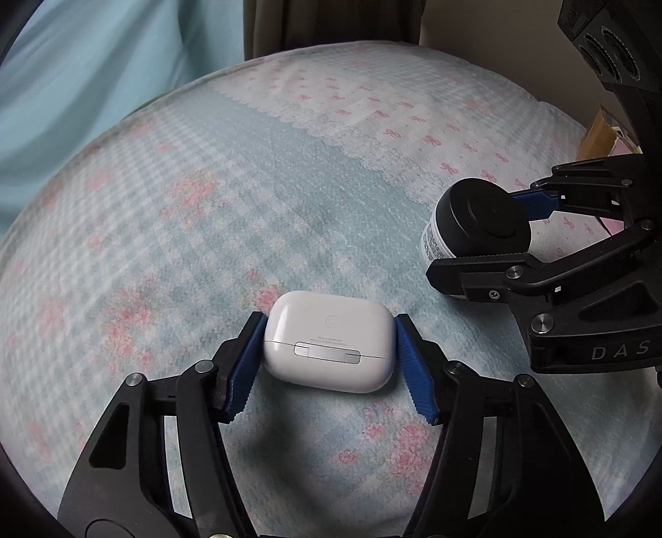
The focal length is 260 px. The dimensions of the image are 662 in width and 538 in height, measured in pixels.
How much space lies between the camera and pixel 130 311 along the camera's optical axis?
0.361 feet

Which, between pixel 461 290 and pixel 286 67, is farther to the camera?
pixel 286 67

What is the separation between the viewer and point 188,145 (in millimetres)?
202

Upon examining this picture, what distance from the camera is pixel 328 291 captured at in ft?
0.404

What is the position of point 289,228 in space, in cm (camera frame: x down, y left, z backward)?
(-1.6, 2.4, -14.6)

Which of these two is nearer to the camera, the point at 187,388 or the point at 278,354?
the point at 187,388

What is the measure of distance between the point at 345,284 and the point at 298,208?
0.060 meters

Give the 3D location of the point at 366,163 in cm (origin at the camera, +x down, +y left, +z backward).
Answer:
(-7.2, -2.8, -18.6)

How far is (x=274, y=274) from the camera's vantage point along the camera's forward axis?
0.128 m

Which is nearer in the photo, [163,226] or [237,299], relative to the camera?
[237,299]

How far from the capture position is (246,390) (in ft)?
0.259

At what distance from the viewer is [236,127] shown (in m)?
0.215

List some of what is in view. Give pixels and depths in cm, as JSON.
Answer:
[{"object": "white earbud case", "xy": [328, 341], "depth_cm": 9.6}, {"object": "jar", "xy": [482, 225], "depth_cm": 9.8}]

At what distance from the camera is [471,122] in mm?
235

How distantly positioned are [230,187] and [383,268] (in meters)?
0.120

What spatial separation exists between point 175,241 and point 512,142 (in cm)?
35.1

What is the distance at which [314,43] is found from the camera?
46.0cm

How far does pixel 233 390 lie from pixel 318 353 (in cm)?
3.6
